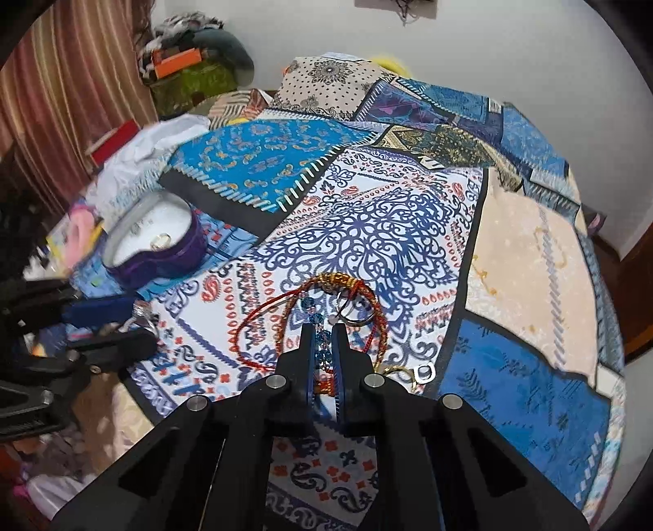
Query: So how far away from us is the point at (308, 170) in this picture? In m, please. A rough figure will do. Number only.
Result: 0.25
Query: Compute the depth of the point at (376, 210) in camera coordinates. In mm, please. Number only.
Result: 161
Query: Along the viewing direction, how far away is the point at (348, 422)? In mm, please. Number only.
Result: 65
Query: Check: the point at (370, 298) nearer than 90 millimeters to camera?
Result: No.
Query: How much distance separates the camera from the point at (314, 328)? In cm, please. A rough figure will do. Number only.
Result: 11
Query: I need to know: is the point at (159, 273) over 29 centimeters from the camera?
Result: No.
